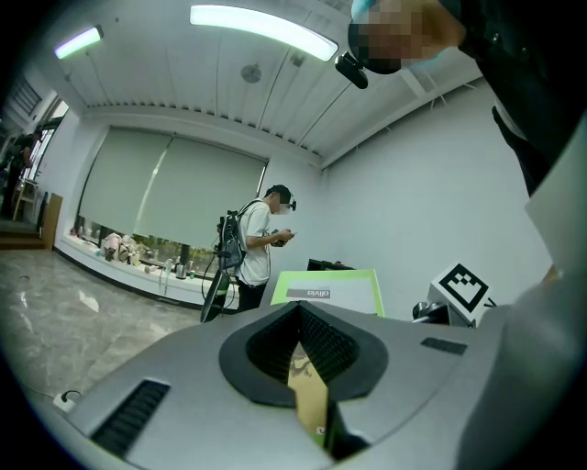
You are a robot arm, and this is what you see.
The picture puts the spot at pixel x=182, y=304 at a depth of 144 centimetres.
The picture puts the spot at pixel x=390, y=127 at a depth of 126 centimetres.
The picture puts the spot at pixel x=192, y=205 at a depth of 174 centimetres.
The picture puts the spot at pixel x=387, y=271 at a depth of 109 centimetres.
